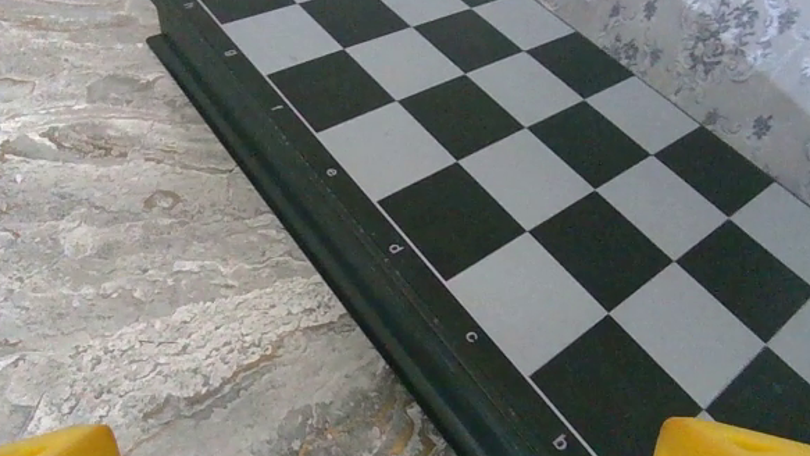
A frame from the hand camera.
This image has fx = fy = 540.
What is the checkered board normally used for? Playing chess or checkers.
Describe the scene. An empty chessboard with dark and light grey squares and a dark border lies at an angle on a grey, marble-patterned surface. A pale floral-patterned surface shows in the upper right corner. Two yellow gripper tips poke in at the bottom edge.
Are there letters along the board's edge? Yes, small light letters.
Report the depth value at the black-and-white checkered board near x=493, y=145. 22.3 centimetres
